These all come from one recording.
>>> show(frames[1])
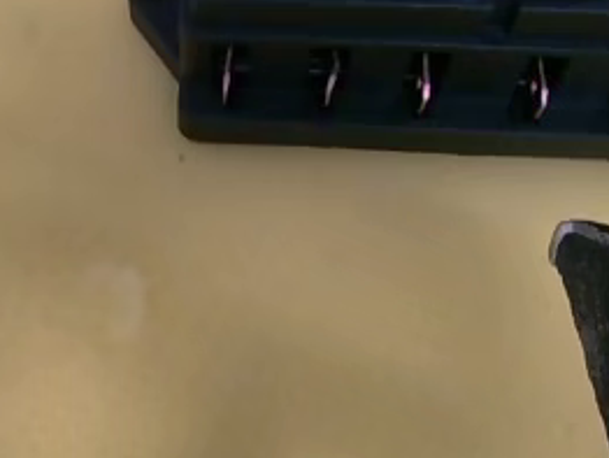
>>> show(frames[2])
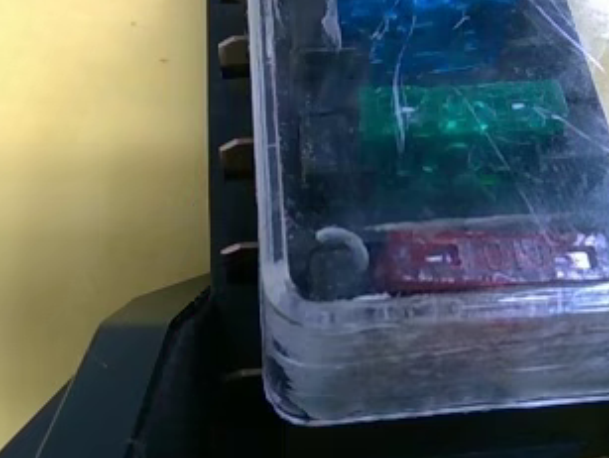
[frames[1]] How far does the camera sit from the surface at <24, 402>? Approx. 13.4 cm.
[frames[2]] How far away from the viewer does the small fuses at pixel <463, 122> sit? Approx. 7.1 cm.
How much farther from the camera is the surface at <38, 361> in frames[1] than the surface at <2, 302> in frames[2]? 3.0 cm.
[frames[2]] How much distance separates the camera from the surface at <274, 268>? Approx. 6.2 cm.
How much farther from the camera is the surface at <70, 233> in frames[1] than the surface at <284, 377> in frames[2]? 8.0 cm.
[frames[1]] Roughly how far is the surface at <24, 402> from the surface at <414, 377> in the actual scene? Approx. 5.8 cm.
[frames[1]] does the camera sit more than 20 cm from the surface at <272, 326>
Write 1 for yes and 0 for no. 0
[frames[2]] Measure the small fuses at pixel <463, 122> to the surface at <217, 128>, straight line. Approx. 3.5 cm.
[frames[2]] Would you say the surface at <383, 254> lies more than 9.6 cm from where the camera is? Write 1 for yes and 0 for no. 0
